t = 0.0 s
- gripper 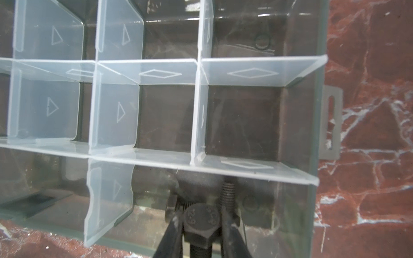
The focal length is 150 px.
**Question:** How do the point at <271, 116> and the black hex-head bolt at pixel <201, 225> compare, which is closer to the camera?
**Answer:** the black hex-head bolt at pixel <201, 225>

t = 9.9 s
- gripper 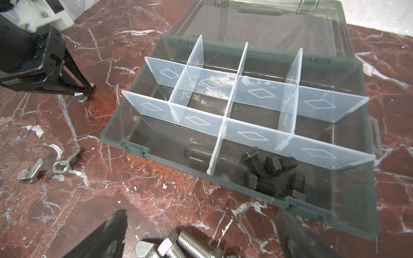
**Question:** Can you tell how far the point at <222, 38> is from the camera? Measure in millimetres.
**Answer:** 319 mm

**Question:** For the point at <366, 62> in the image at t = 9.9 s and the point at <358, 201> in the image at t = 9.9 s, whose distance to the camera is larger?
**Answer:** the point at <366, 62> in the image at t = 9.9 s

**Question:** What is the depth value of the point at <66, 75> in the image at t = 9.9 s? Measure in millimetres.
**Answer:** 230 mm

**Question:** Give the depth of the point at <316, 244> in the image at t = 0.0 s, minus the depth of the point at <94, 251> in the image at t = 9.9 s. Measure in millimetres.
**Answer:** 74 mm

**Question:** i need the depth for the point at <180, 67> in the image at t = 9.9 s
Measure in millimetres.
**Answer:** 221 mm

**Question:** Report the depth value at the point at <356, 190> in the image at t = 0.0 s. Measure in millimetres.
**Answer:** 135 mm

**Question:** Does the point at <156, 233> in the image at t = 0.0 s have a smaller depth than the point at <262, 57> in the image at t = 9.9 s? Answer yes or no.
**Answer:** yes

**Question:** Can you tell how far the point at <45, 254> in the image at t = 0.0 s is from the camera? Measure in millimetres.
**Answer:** 174 mm

